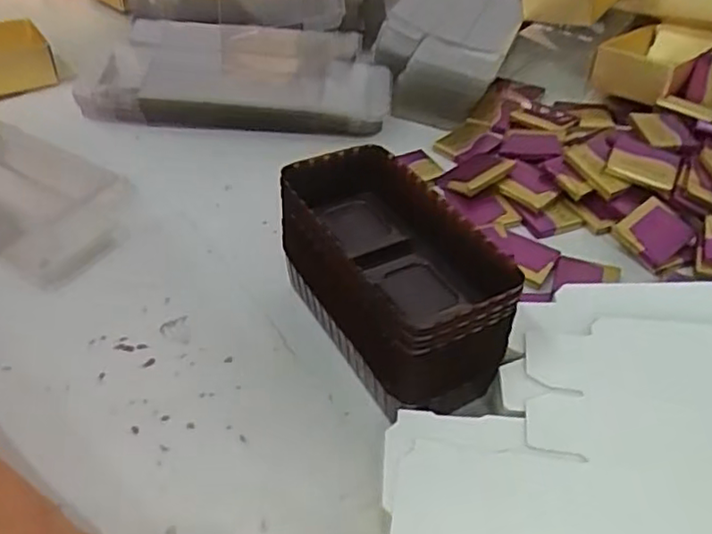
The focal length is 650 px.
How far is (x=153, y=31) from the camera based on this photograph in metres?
0.460

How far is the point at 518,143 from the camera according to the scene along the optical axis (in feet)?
1.407

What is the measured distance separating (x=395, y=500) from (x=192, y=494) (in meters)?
0.082

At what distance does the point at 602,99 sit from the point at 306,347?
31.8 cm

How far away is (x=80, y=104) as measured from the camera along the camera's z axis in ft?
1.477

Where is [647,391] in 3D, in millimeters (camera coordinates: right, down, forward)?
(117, 50, 264)

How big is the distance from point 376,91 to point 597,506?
0.997 feet

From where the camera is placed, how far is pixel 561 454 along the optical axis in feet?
0.824

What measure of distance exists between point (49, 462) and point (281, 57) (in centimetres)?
30.8

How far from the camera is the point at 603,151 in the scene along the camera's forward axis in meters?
0.404

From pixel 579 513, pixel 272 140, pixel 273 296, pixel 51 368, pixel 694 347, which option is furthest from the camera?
pixel 272 140

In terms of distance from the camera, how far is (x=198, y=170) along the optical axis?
41.4 cm

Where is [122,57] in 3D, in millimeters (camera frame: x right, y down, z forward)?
(-170, -153, 477)

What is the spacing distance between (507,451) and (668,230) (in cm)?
18.5

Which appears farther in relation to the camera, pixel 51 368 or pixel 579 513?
pixel 51 368

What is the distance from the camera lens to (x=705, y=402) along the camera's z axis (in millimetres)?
257

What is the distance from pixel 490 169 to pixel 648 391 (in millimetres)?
174

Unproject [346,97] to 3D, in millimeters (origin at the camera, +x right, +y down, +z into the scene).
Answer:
(-7, -114, 442)

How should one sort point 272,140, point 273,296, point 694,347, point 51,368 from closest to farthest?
point 694,347, point 51,368, point 273,296, point 272,140

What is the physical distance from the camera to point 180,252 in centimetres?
35.9

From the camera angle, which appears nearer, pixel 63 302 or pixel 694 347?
pixel 694 347

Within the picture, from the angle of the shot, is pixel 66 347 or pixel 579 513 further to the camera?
pixel 66 347

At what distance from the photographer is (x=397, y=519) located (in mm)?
229
